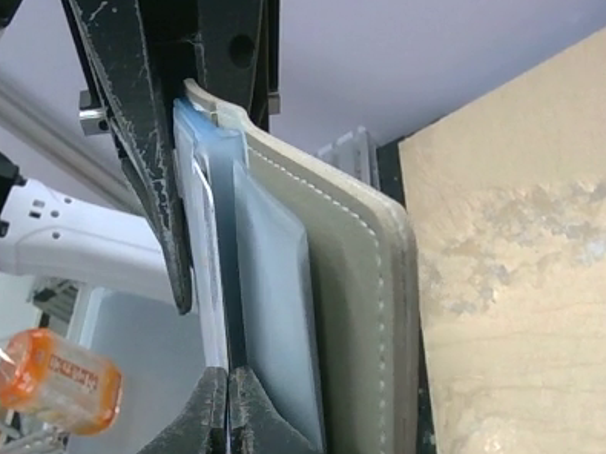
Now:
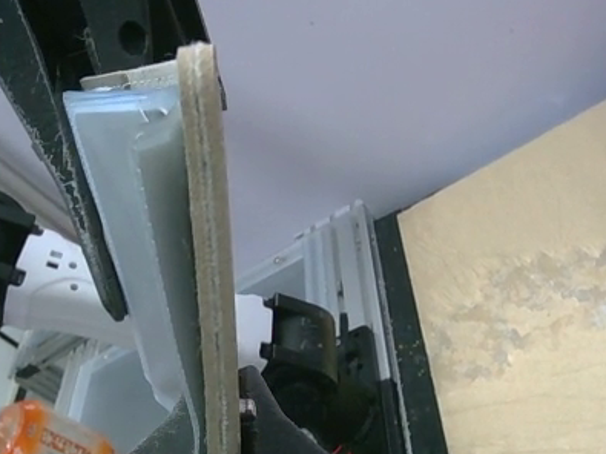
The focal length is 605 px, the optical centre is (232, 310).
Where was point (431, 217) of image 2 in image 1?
[432, 145]
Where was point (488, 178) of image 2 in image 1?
[492, 105]
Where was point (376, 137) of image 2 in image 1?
[378, 60]
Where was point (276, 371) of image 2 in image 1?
hidden
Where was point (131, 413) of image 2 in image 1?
[137, 339]
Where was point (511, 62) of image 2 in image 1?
out of view
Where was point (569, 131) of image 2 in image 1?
[580, 53]
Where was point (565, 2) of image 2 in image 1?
out of view
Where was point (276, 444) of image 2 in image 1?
on the gripper
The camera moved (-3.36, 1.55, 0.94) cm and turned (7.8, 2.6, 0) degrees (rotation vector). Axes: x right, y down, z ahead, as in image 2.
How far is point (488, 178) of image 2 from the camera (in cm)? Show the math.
Same point in image 1: (492, 105)
Lens distortion: small
Corrected for the turn = (492, 105) rotated by (-7.8, -2.6, 0) degrees = (452, 196)
Disparity in x = 452 - 488 = -36 px
Pixels from centre = 452 - 232 = 220 px
Depth = (focal length * move right - pixels from centre * move ahead) / disparity = (605 * (-3.36) - 220 * 0.94) / (-36) = (-2032.8 - 206.8) / (-36) = -2239.6 / (-36) = 62.2 cm
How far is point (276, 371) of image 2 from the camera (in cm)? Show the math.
Same point in image 1: hidden, so can't triangulate
Estimated depth ≈ 46.2 cm
